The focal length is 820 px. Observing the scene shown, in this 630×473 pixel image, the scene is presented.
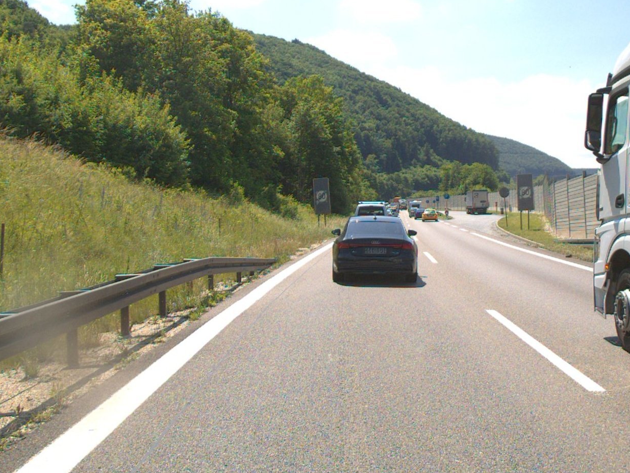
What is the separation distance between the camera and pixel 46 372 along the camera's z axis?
8.19 m

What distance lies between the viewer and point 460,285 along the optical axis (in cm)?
1740

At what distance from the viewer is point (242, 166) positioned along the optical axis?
57.7 meters

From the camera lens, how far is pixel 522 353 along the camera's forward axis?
915cm

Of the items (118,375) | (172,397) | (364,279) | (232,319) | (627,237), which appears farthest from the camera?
(364,279)

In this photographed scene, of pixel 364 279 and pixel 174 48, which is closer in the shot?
pixel 364 279

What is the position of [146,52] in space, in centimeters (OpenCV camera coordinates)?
(-1063, -1106, 5217)

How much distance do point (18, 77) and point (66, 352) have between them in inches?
1267

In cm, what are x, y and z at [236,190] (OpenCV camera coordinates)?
(-508, -285, 5402)

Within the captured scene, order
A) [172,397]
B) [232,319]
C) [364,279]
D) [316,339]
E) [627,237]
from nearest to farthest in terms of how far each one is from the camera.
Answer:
[172,397] → [627,237] → [316,339] → [232,319] → [364,279]

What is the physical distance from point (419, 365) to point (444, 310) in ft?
15.7

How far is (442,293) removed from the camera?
15.6 m

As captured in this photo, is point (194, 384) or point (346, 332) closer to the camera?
point (194, 384)

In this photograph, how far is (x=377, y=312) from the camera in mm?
12744

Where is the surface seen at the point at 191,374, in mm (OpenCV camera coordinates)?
(-1167, 1241, 7903)

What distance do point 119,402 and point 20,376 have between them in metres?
1.92

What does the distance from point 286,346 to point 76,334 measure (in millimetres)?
2281

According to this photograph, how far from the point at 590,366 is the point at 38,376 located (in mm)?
5450

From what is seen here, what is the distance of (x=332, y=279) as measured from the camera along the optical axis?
18614 mm

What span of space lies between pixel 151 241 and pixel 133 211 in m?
1.08

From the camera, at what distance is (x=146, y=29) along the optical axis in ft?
170

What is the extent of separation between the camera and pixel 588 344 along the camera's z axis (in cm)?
981

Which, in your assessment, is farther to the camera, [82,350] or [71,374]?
[82,350]
